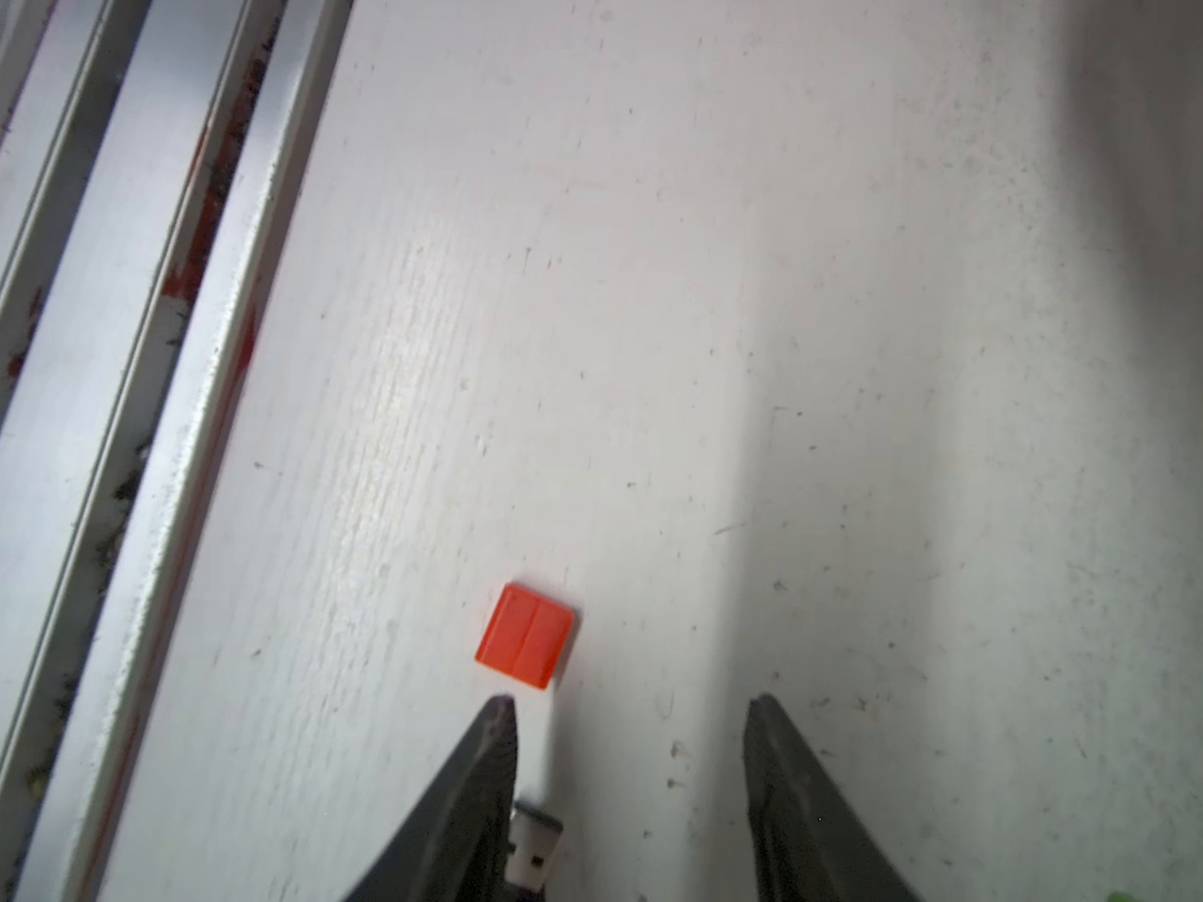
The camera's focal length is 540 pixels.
depth at the orange cover: 117 mm
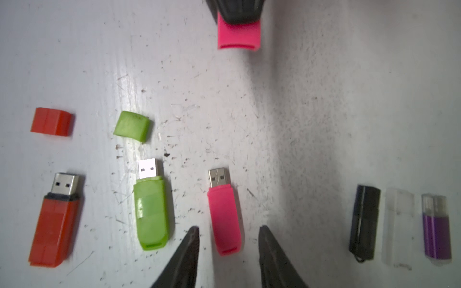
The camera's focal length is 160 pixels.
depth at the pink usb drive at (225, 217): 113 mm
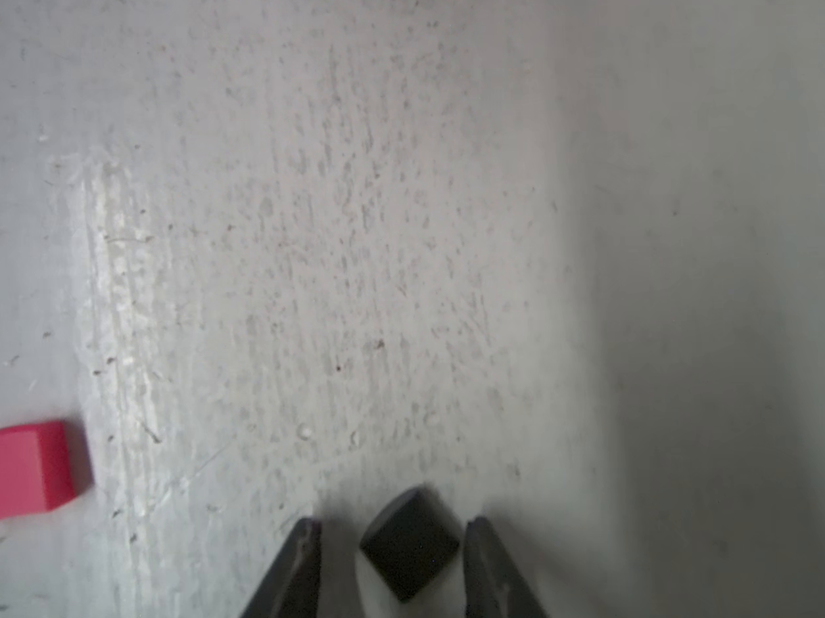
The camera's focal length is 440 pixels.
depth at the cover: 95 mm
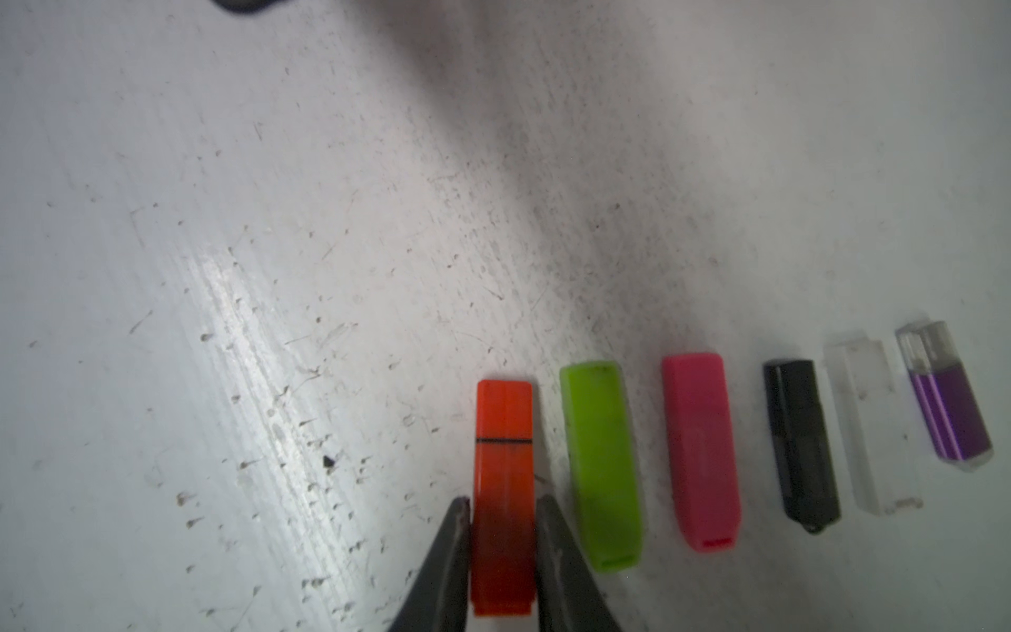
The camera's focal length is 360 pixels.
depth at the orange-red usb drive at (504, 416): 104 mm
